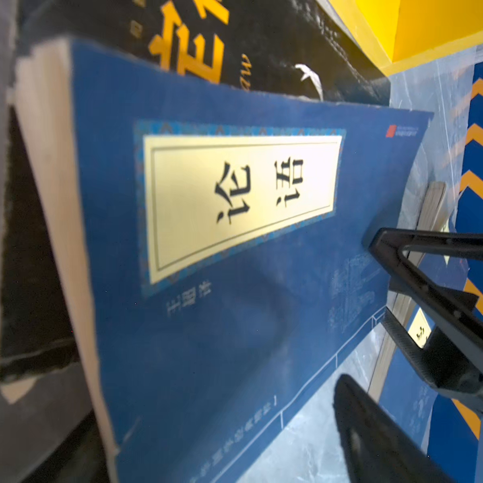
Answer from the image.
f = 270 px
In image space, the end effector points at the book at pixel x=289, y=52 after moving up.
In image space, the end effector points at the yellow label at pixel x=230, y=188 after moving up.
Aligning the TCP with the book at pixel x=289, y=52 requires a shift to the right.
